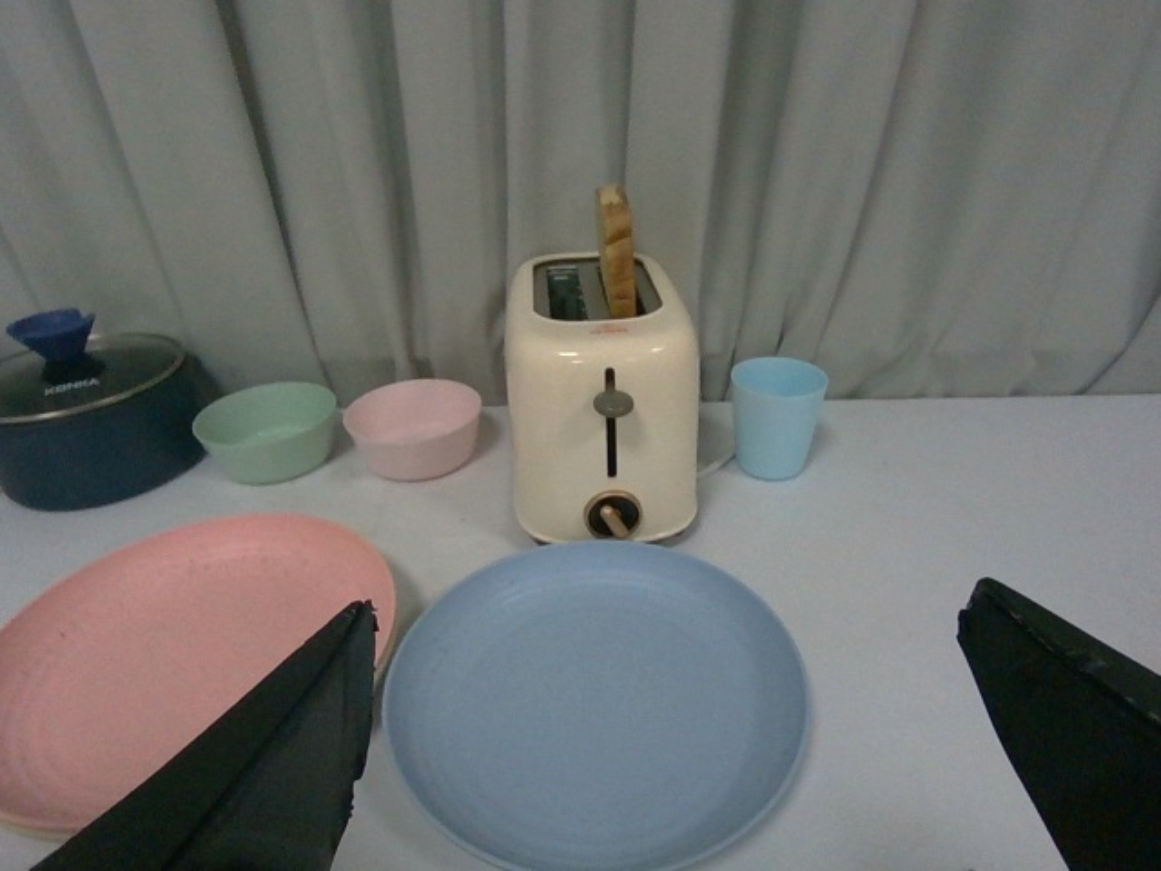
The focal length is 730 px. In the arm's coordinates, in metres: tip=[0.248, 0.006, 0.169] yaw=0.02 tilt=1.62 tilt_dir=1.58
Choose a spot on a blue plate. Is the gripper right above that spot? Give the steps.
Blue plate: at (597, 704)
Spot straight below the gripper: below the picture
Offset right in the picture: about -0.007 m
Offset up in the picture: about 0.214 m
Picture right, in the arm's axes = (cos(yaw), sin(yaw)) = (cos(0.02), sin(0.02)) = (1.000, 0.020)
Picture up, in the arm's axes = (-sin(yaw), cos(yaw)) = (-0.020, 1.000)
Move = offset right * picture right + offset up * picture up = -0.007 * (1.000, 0.020) + 0.214 * (-0.020, 1.000) = (-0.011, 0.214) m
Target = tip + move = (0.248, 0.006) + (-0.011, 0.214) = (0.237, 0.220) m
Distance to move = sqrt((-0.011)^2 + 0.214^2) = 0.214 m
Lined up (within 0.02 m)? 0.214 >= 0.02, so no
